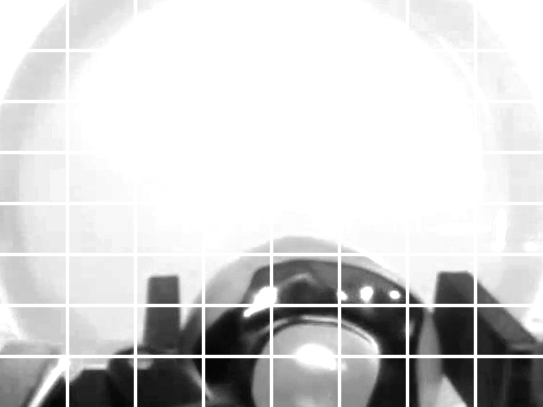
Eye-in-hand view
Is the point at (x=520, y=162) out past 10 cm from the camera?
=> yes
